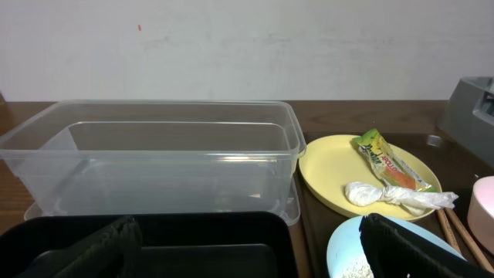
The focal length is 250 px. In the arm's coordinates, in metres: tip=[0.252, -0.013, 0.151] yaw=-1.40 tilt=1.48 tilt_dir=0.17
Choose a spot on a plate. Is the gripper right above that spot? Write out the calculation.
Plate: pixel (332, 165)
Where the gripper would land: below the image
Offset right in the image ≈ 0.134 m
Offset up in the image ≈ 0.246 m
Image right, in the arm's axes = (cos(yaw), sin(yaw)) = (cos(-1.40), sin(-1.40)) = (0.170, -0.985)
Image up, in the arm's axes = (-sin(yaw), cos(yaw)) = (0.985, 0.170)
Move = offset right × image right + offset up × image up = 0.134 × (0.170, -0.985) + 0.246 × (0.985, 0.170) = (0.265, -0.090) m
Goal = tip + move = (0.252, -0.013) + (0.265, -0.090) = (0.517, -0.103) m
Length of the move = √(0.265² + (-0.090)²) = 0.280 m
Lined up (within 0.02 m)? 0.280 ≥ 0.02, so no
